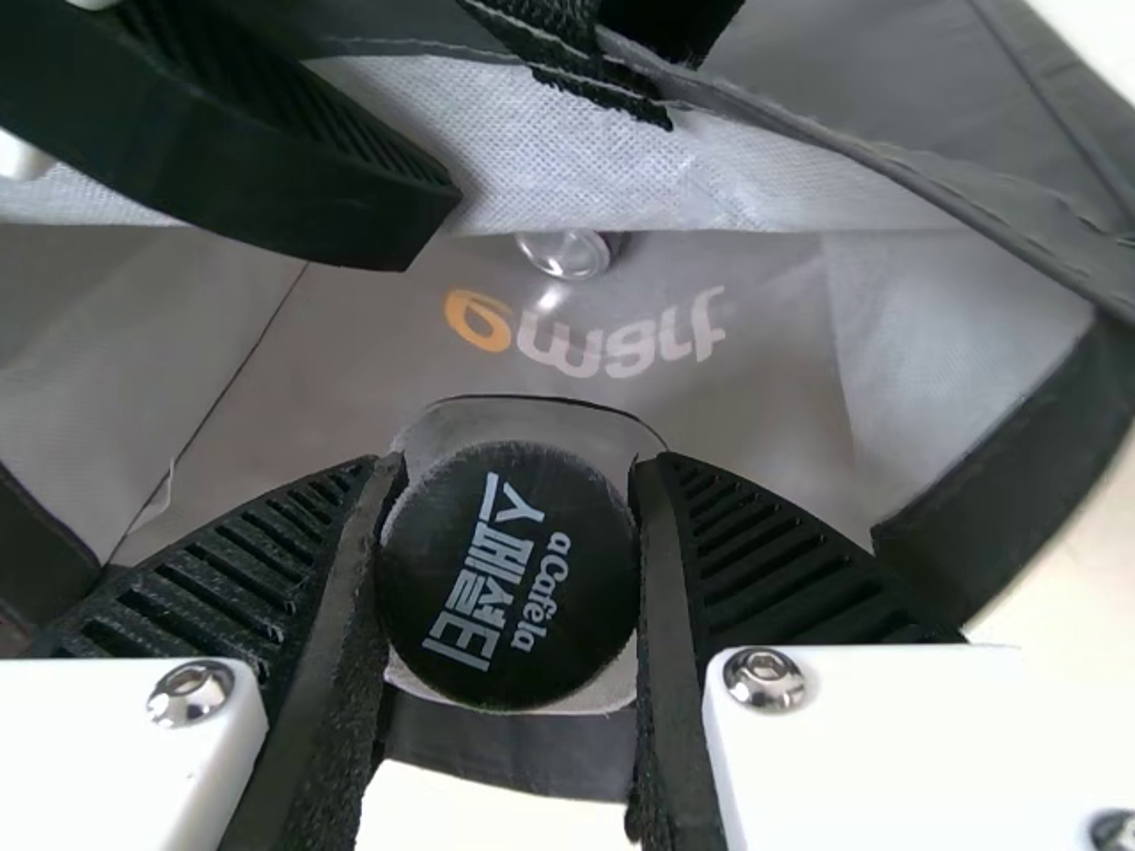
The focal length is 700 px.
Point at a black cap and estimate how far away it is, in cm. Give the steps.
Location: (506, 566)
Opposite edges: (508, 442), (508, 710)
Apparent size = 710 - 442 = 268 px
True size ≈ 3.6 cm
Depth = focal length * true size / apparent size = 700 * 3.6 / 268 = 9.4 cm
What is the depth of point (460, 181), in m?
0.145
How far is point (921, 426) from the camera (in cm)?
13.1
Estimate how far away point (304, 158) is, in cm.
11.3
